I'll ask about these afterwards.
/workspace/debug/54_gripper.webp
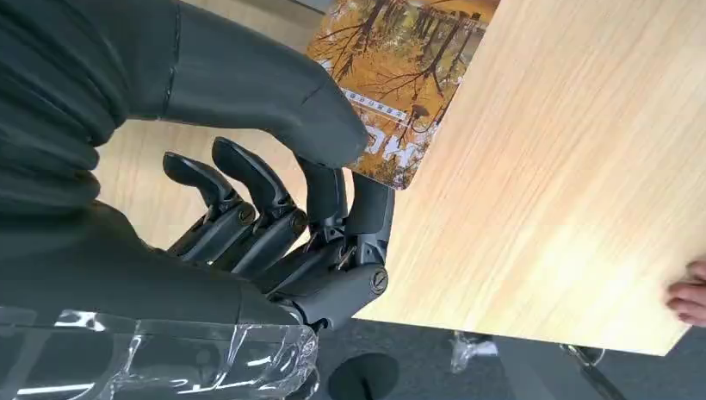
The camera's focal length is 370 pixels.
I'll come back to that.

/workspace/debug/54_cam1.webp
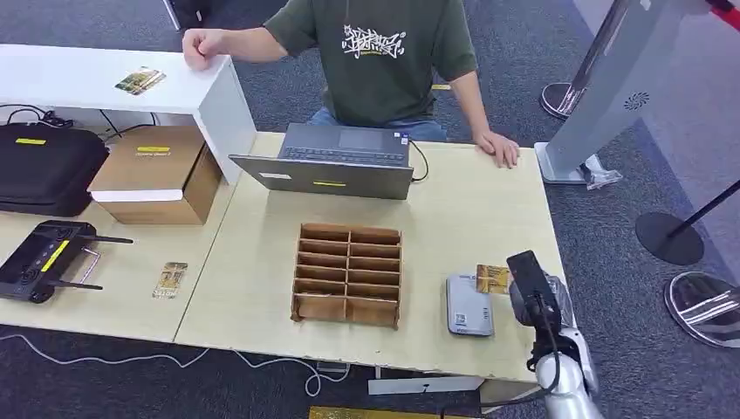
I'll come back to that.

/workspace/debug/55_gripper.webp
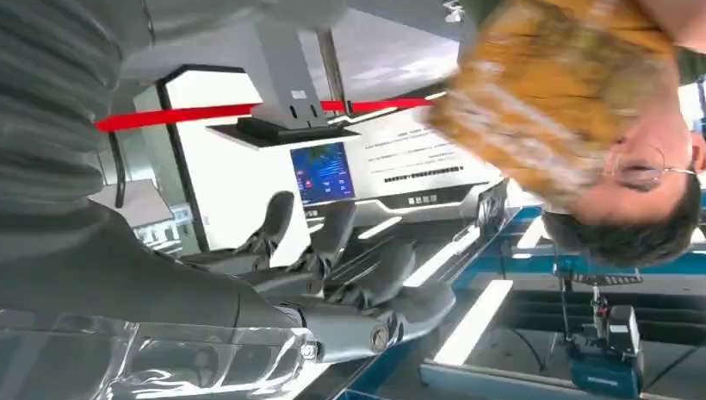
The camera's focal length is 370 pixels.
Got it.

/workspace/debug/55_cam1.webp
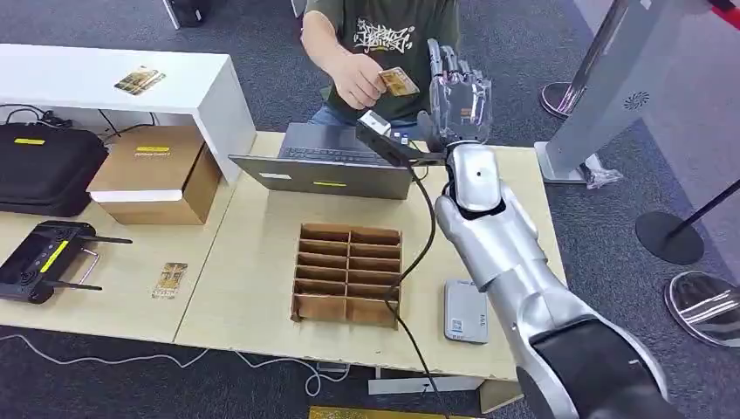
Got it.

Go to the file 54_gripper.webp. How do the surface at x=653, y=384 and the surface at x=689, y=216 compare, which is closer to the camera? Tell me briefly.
The surface at x=689, y=216 sits closer.
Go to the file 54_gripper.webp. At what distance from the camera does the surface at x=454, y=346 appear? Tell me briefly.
The camera is 146.9 centimetres from the surface at x=454, y=346.
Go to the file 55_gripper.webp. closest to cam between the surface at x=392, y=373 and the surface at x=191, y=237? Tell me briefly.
The closer one is the surface at x=392, y=373.
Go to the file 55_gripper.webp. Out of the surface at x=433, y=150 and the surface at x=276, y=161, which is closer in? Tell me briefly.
The surface at x=276, y=161 is nearer.
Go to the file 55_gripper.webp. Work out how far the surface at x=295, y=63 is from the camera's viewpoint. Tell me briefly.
Looks like 132.3 centimetres.
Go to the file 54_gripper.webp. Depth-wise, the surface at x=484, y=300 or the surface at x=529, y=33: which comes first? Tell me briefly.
The surface at x=529, y=33 is in front.
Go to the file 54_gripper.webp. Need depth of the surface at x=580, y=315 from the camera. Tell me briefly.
32.4 centimetres.
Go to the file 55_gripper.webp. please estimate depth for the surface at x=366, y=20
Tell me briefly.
Close to 306.8 centimetres.
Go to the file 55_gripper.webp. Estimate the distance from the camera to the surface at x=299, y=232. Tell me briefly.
Somewhere near 375.7 centimetres.
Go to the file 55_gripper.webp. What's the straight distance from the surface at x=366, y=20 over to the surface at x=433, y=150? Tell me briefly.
About 404.4 centimetres apart.
